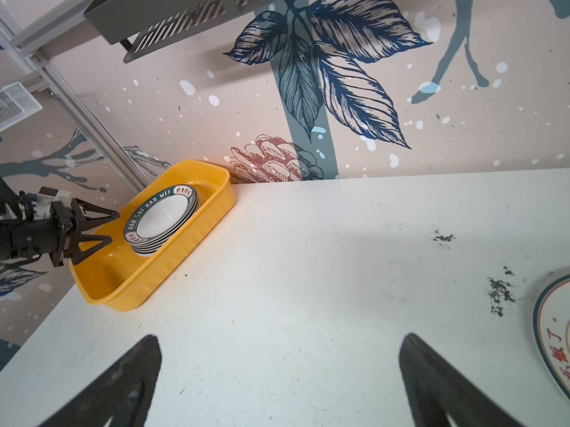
how far in front of the tool tip is the yellow plastic bin at (131, 280), along the approach
~10.5 in
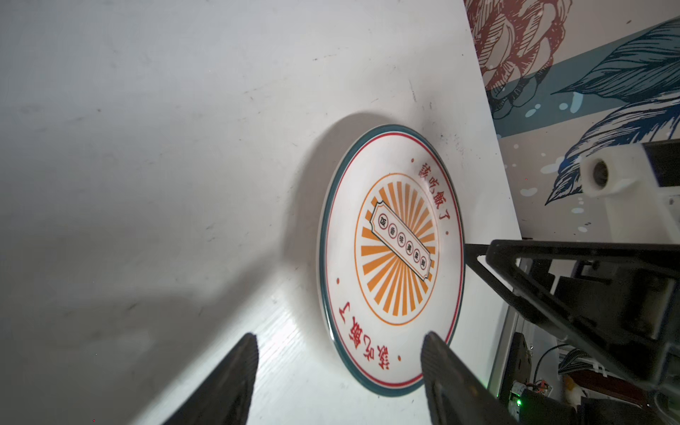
how far in front of the tool tip is the top plate at (390, 238), along the approach
~3.7 in
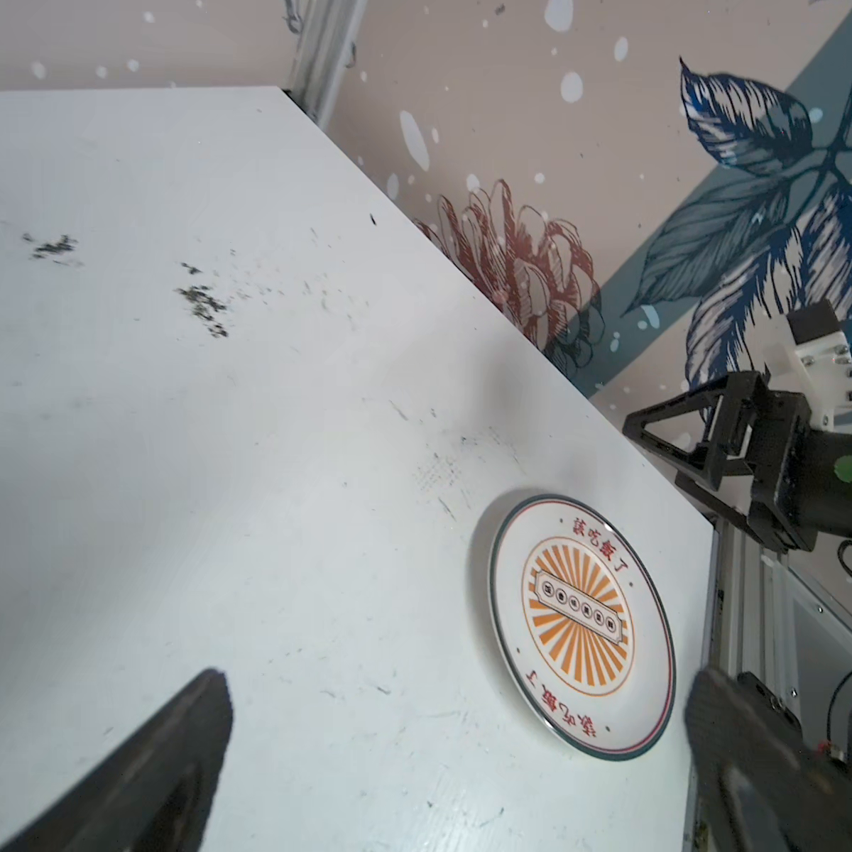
how far in front of the tool tip is the plate at (581, 623), along the approach
~7.9 in
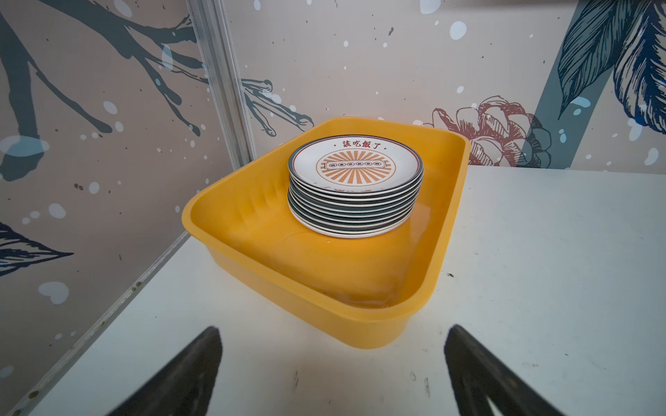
how far in front of the tool tip is the top plate at (341, 163), along the approach
~10.5 in
